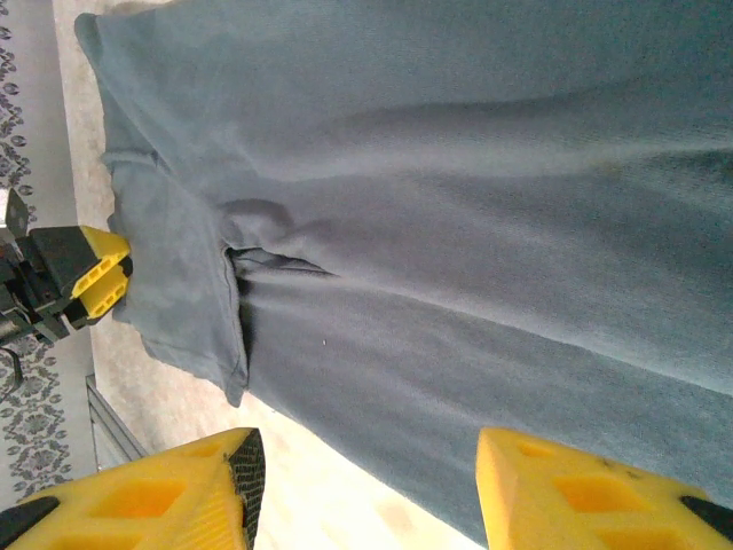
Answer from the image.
- depth of the spot at (332, 166) relative to the spot at (175, 480), how much more
Tell me briefly.
- 14.4 cm, approximately.
- Which one is closer to the lens, the spot at (182, 515) or the spot at (490, 62), in this image? Tell me briefly.
- The spot at (182, 515) is the nearer one.
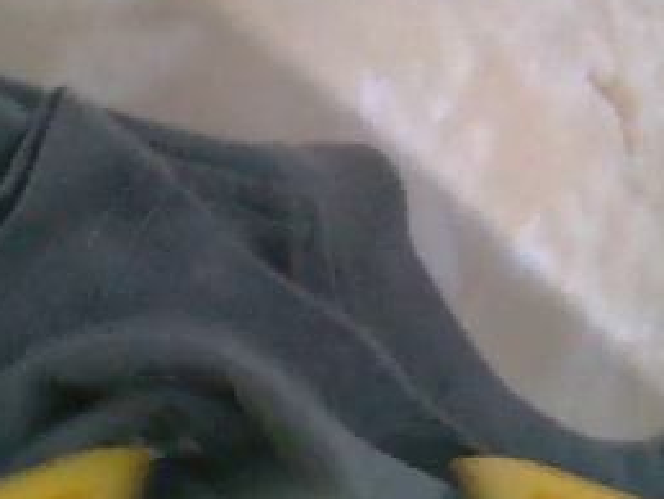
- depth of the spot at (307, 276) relative to the spot at (99, 124), how much more
Tell me briefly.
- 2.7 cm, approximately.
- Which one is closer to the lens, the spot at (585, 73) or the spot at (155, 19), in this image? Tell me briefly.
- The spot at (155, 19) is the nearer one.
